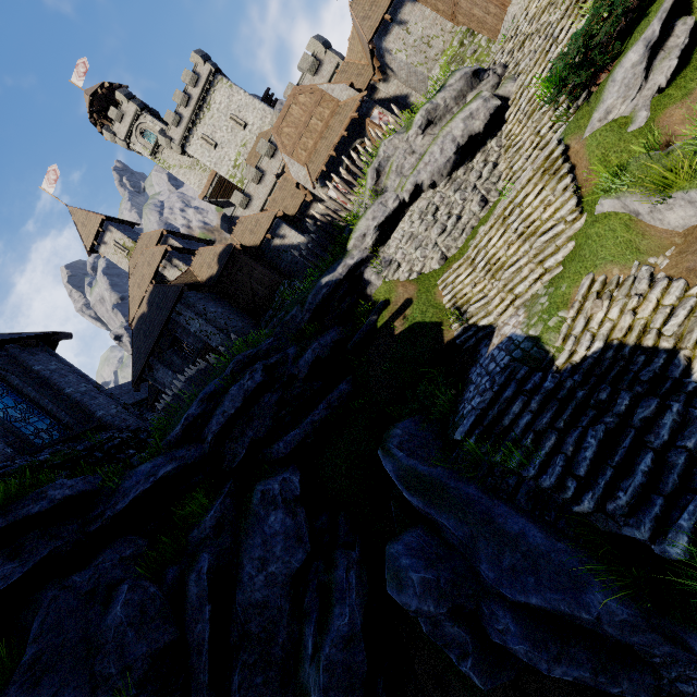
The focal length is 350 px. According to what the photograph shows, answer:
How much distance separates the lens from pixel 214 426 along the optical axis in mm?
10688

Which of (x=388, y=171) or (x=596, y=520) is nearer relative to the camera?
(x=596, y=520)

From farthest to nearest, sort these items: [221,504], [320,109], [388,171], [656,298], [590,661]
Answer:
1. [320,109]
2. [388,171]
3. [221,504]
4. [656,298]
5. [590,661]

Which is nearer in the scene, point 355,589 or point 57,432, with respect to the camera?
point 355,589

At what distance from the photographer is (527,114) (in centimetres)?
1198

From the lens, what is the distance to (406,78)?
2284 centimetres

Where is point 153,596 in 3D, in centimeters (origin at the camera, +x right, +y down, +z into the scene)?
(-450, 570, 802)

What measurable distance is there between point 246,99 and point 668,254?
162 feet

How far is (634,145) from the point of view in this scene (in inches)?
294

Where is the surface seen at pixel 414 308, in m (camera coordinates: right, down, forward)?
(2.61, -1.57, 13.80)

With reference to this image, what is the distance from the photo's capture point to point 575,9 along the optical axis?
9.54 m

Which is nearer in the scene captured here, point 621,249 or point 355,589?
point 621,249

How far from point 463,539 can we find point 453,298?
824cm

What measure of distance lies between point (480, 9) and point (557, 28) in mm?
11319

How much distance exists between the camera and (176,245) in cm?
2894

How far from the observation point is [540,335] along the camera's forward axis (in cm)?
793

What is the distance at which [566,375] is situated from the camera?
7176 mm

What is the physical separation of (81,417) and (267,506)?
8.60m

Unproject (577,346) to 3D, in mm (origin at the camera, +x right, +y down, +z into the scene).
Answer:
(4777, -34, 7262)

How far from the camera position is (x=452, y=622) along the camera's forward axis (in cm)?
585

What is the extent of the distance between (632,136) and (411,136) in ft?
29.4

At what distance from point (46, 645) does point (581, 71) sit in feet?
56.1

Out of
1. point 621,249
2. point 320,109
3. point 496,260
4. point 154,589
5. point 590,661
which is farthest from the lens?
point 320,109
